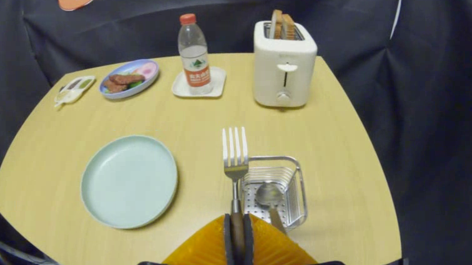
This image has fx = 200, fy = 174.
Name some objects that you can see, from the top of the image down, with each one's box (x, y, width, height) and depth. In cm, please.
- plastic water bottle: [178, 13, 35, 82]; 37.6 cm
- white toaster: [253, 21, 64, 86]; 36.1 cm
- blue plate: [99, 59, 60, 40]; 58.5 cm
- light green plate: [81, 135, 96, 94]; 32.5 cm
- metal wire basket: [240, 156, 67, 75]; 30.8 cm
- metal spoon: [255, 183, 30, 25]; 27.5 cm

